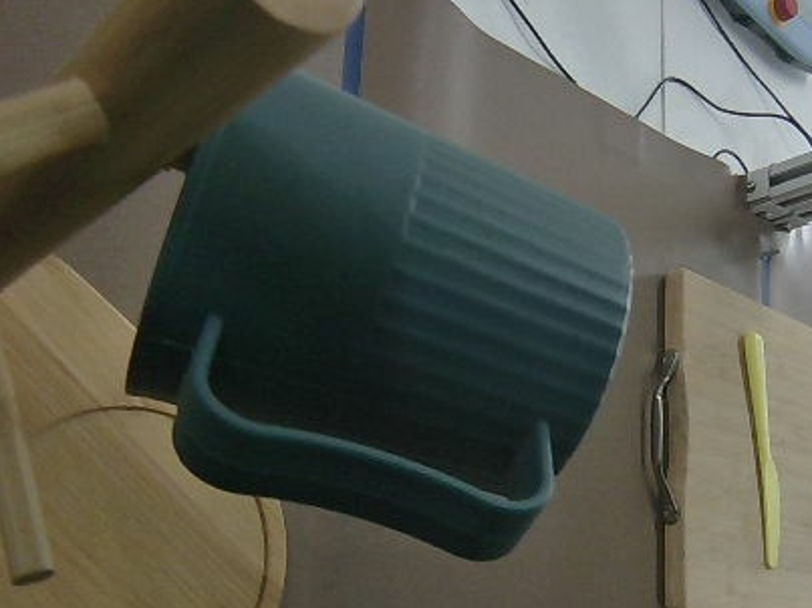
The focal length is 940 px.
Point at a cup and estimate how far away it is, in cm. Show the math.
Location: (381, 327)
Edges: (166, 238), (588, 426)
Size in pixels = sqrt((588 - 166)^2 + (426 - 238)^2) = 462 px
Real size ≈ 9.5 cm
Distance = focal length * real size / size in pixels = 940 * 9.5 / 462 = 19.3 cm
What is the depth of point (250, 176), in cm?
18.1
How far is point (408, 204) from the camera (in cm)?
19.4
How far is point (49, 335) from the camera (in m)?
0.366
